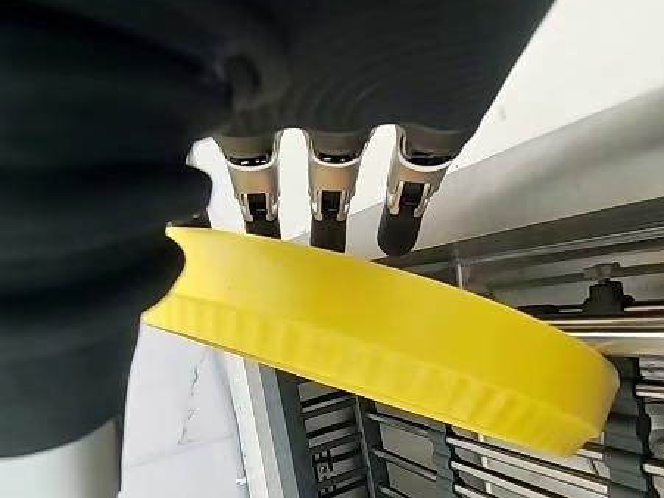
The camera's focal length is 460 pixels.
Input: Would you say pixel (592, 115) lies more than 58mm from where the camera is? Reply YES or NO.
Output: YES
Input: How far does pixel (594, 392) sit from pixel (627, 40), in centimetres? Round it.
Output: 9cm
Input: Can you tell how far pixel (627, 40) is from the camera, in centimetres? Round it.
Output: 12cm
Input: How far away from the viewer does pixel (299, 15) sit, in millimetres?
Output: 64mm
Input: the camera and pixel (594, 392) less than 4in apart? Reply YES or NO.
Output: NO
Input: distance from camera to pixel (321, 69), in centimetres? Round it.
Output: 7cm
